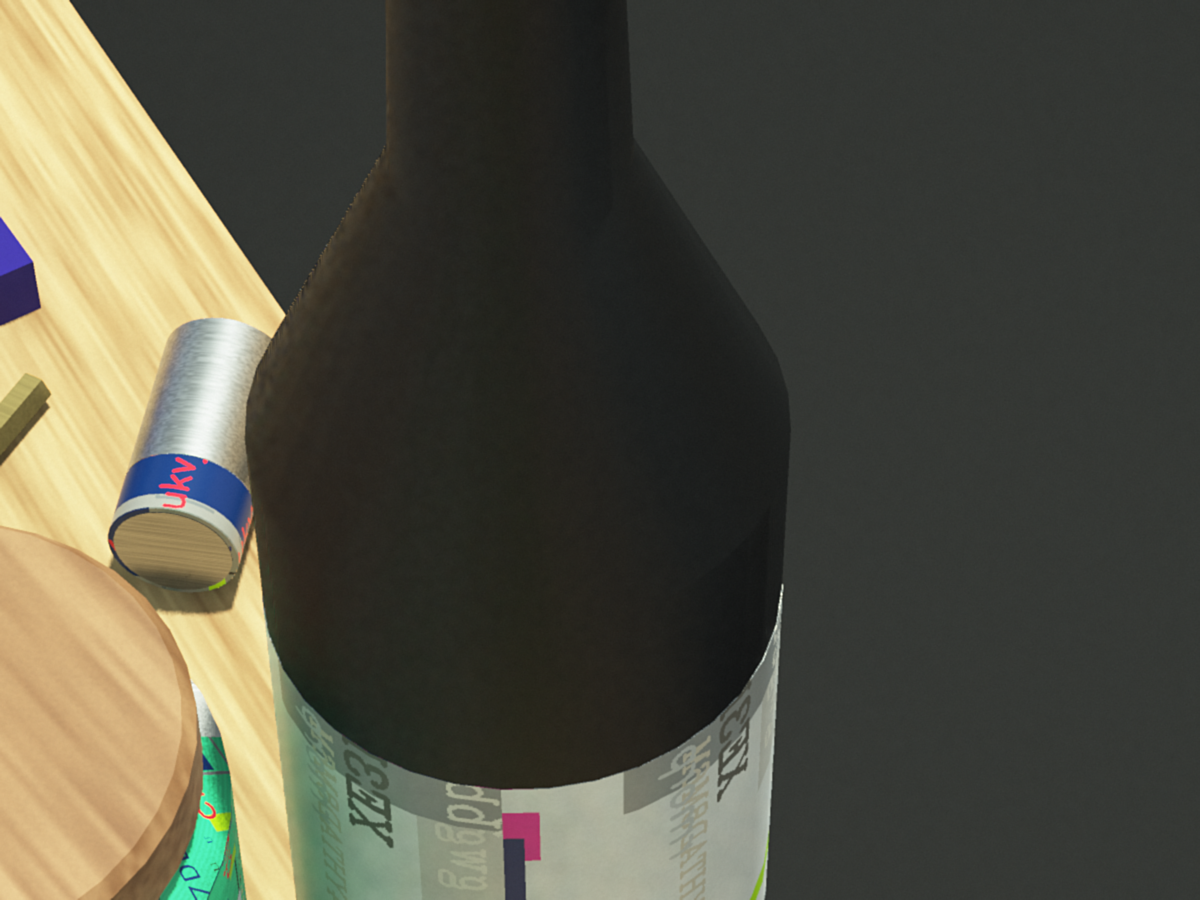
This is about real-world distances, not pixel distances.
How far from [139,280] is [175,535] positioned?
3.42 inches

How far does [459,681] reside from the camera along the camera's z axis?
1.688ft

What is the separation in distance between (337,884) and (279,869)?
0.434 ft

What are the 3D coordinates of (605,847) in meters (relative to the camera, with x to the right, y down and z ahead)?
(0.001, 0.057, 0.547)

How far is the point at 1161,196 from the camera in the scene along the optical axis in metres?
1.65

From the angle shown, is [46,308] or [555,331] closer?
[555,331]

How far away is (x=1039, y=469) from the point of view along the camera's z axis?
155.4cm

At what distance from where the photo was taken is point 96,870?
0.52 metres

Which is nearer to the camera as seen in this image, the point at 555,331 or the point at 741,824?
the point at 555,331

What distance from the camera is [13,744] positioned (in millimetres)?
537

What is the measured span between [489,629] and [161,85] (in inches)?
48.10

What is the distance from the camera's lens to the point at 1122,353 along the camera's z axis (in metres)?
1.59

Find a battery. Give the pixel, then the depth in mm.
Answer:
(191, 462), 733 mm

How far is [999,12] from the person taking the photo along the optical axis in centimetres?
172.8

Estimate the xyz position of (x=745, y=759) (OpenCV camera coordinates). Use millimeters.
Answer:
(21, 45, 559)

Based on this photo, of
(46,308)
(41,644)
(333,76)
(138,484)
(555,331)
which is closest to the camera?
(555,331)

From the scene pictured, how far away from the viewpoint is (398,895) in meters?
0.56

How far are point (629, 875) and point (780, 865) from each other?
0.88 meters
